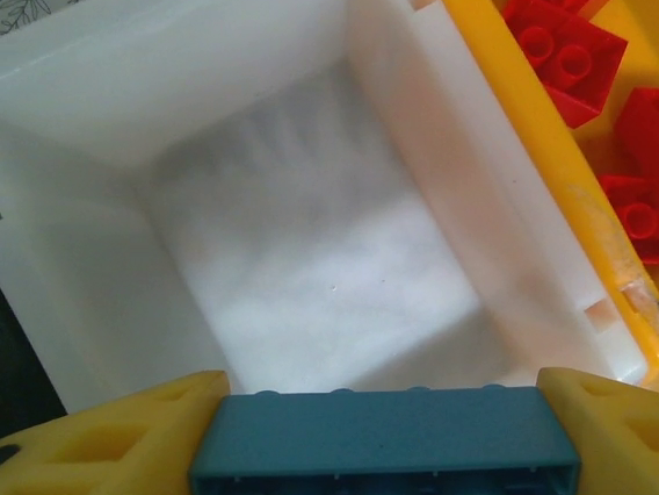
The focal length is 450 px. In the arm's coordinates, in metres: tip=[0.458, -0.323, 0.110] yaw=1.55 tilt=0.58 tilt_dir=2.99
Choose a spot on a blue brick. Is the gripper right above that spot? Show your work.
Blue brick: pixel (384, 452)
Where the gripper would land: (383, 390)
Gap right in the image ≈ -0.002 m
Gap up in the image ≈ -0.002 m
Image right, in the arm's axes = (cos(yaw), sin(yaw)) = (cos(1.55), sin(1.55)) = (0.021, 1.000)
Image up, in the arm's axes = (-sin(yaw), cos(yaw)) = (-1.000, 0.021)
Move = gap right · image right + gap up · image up = -0.002 · (0.021, 1.000) + (-0.002) · (-1.000, 0.021) = (0.002, -0.002) m
New position = tip + move = (0.458, -0.323) + (0.002, -0.002) = (0.460, -0.325) m
Distance to move = √(0.002² + (-0.002)²) = 0.003 m
Lined up (within 0.02 m)? 0.003 < 0.02, so yes
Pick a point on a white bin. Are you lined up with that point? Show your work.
White bin: pixel (231, 63)
Where the gripper would land: (383, 390)
Gap right in the image ≈ -0.044 m
Gap up in the image ≈ 0.093 m
Image right, in the arm's axes = (cos(yaw), sin(yaw)) = (cos(1.55), sin(1.55)) = (0.021, 1.000)
Image up, in the arm's axes = (-sin(yaw), cos(yaw)) = (-1.000, 0.021)
Move = gap right · image right + gap up · image up = -0.044 · (0.021, 1.000) + 0.093 · (-1.000, 0.021) = (-0.094, -0.042) m
New position = tip + move = (0.458, -0.323) + (-0.094, -0.042) = (0.364, -0.365) m
Distance to move = √((-0.094)² + (-0.042)²) = 0.103 m
Lined up (within 0.02 m)? 0.103 ≥ 0.02, so no
